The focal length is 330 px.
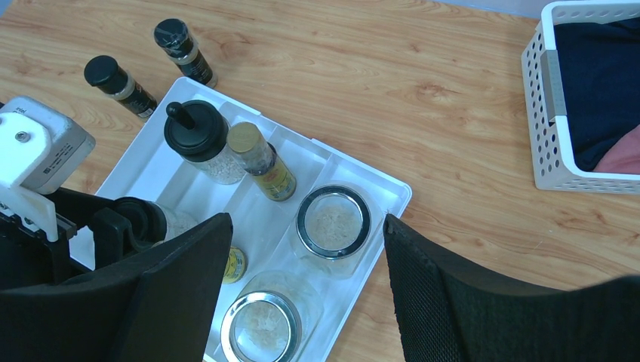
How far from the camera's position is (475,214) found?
388 mm

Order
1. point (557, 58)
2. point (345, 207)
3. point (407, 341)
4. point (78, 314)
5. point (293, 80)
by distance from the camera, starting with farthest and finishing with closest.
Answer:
1. point (293, 80)
2. point (557, 58)
3. point (345, 207)
4. point (407, 341)
5. point (78, 314)

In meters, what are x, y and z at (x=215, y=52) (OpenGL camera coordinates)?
(-0.156, 0.195, -0.498)

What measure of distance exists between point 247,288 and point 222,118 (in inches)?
6.89

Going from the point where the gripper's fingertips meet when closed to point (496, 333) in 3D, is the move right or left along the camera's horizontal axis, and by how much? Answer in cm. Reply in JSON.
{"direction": "right", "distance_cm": 3.6}

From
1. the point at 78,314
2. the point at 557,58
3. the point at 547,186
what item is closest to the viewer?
the point at 78,314

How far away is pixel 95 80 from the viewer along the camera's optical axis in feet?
1.226

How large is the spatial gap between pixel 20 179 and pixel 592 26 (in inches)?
21.55

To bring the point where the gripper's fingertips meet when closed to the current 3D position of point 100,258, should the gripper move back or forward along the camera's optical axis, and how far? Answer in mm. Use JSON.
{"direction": "forward", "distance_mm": 70}

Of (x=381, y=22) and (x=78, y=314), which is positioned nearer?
(x=78, y=314)

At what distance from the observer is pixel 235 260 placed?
1.166 feet

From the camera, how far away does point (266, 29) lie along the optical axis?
1.642 feet

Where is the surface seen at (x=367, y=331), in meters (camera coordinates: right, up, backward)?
(0.057, -0.171, -0.363)

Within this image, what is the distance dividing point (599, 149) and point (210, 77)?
476 mm

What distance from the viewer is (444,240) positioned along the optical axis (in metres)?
0.384

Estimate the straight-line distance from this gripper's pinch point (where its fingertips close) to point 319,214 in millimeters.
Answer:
151

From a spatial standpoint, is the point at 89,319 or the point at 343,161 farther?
the point at 343,161

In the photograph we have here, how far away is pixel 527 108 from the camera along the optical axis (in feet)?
1.348

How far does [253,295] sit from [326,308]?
0.386 feet

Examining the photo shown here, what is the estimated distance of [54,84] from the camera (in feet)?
1.683

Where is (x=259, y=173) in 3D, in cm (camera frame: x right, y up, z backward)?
(-5.6, 0.6, -31.4)

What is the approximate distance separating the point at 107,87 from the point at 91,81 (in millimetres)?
16

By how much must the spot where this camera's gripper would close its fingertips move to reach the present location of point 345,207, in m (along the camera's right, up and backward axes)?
(0.032, -0.007, -0.151)

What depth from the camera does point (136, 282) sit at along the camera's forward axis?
7.7cm

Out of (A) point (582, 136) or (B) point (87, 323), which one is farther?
(A) point (582, 136)

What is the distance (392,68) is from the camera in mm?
458

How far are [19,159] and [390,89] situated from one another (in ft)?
1.307
